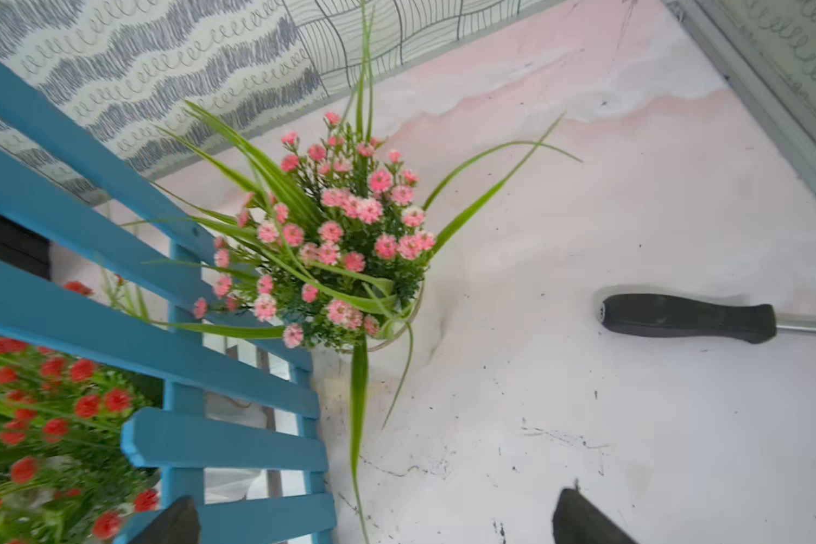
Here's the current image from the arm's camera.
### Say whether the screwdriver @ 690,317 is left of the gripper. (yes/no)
no

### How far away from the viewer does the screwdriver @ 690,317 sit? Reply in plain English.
Estimated at 22.3 centimeters.

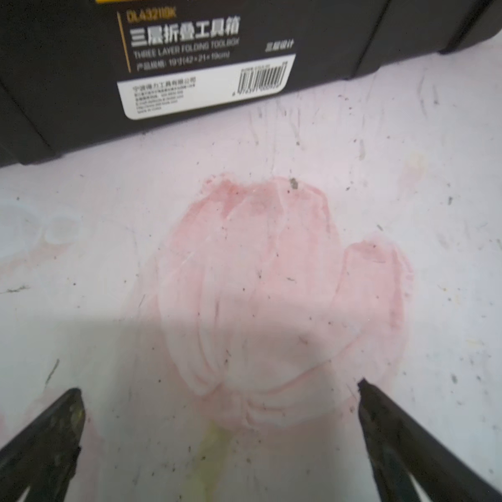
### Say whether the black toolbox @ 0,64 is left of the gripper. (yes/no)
yes

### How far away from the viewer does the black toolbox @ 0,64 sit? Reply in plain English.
Estimated at 9.8 centimeters.

